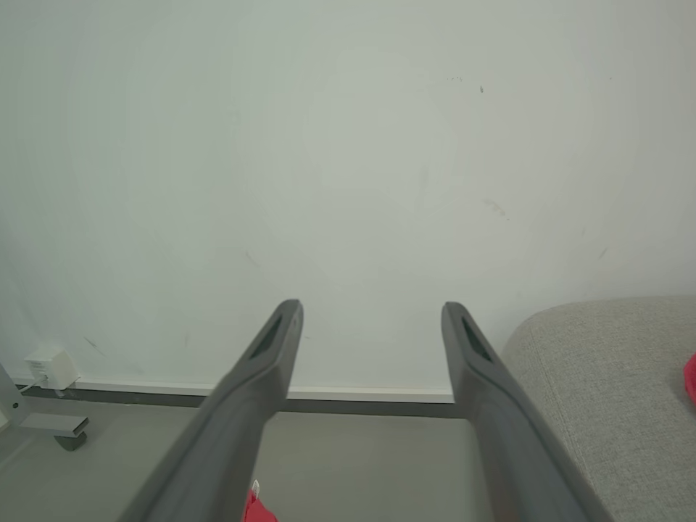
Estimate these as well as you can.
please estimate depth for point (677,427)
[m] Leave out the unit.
0.232
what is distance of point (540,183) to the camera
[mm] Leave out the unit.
483
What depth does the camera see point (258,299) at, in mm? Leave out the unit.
672
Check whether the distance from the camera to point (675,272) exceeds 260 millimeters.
Yes.
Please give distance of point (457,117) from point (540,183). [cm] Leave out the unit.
15.1
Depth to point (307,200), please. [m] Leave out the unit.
0.570
